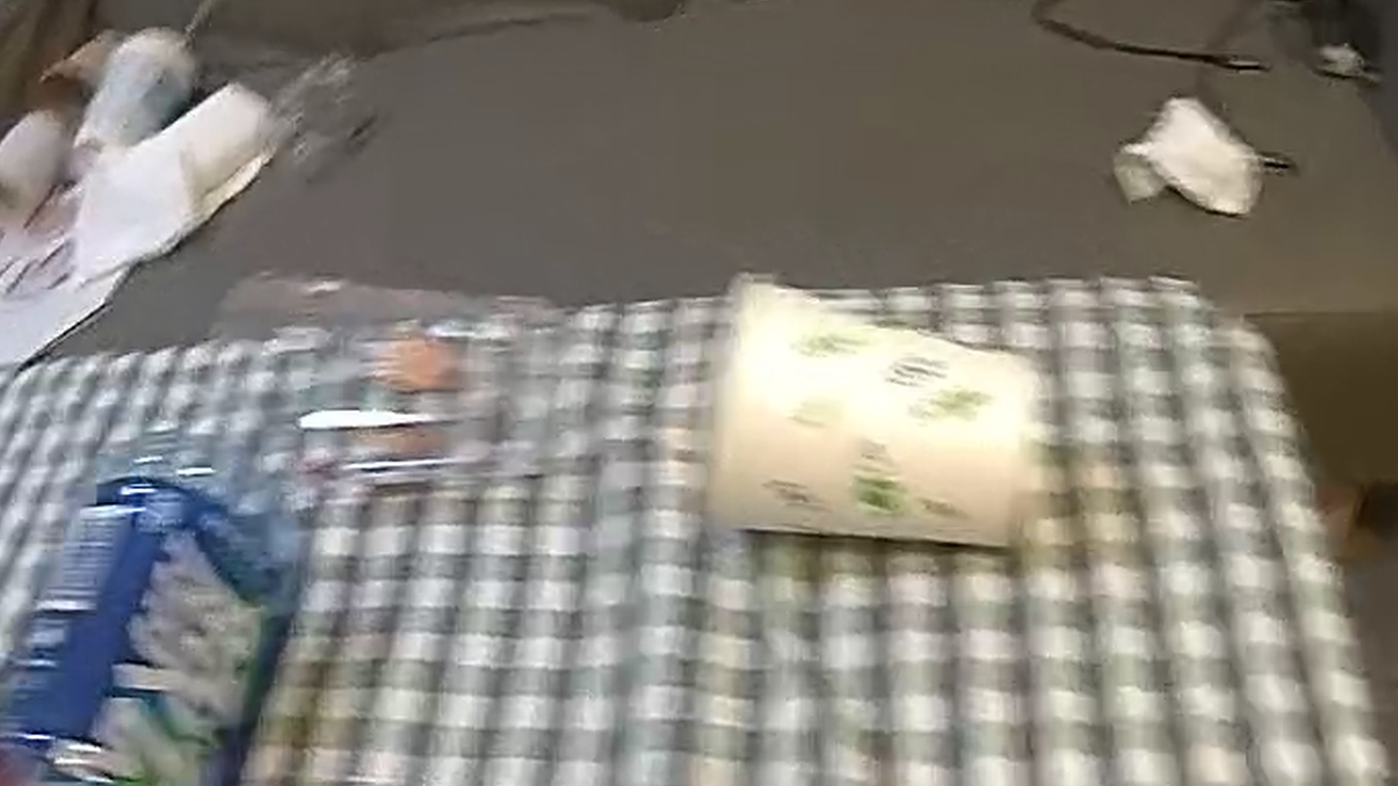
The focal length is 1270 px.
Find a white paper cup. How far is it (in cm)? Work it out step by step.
Pixel: (846, 427)
Edge pixels: (714, 396), (1034, 461)
Span in the image = √((1034 − 714)² + (461 − 396)²) = 327 px
Real span ≈ 8.4 cm
Depth = focal length × real span ÷ span in the image = 1270 × 8.4 ÷ 327 = 32.6 cm
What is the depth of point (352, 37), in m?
1.074
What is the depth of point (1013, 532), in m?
0.344
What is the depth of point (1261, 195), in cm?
81.2
